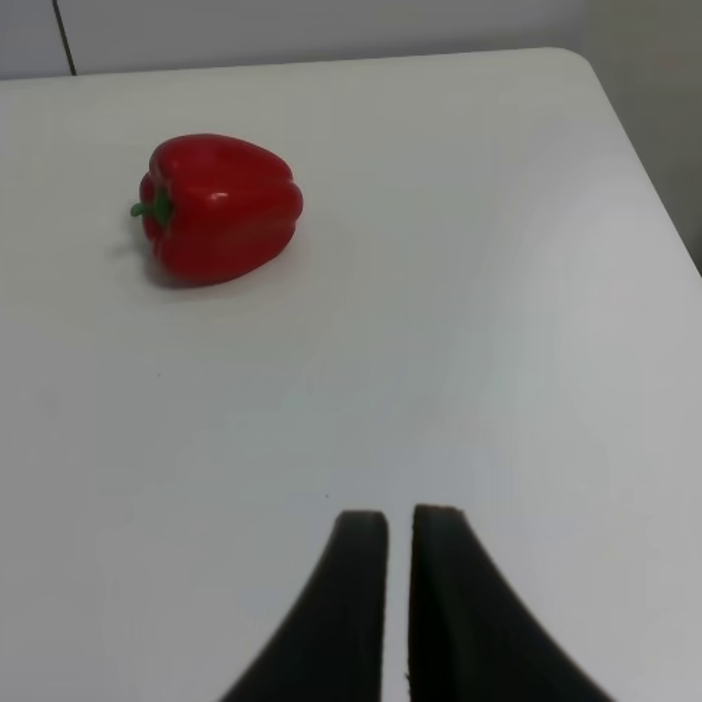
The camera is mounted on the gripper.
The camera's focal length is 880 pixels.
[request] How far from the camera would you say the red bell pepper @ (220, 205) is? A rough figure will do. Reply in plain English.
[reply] The depth of the red bell pepper @ (220, 205) is 48cm.
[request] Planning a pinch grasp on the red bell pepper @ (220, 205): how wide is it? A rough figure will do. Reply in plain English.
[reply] The red bell pepper @ (220, 205) is roughly 9cm across.
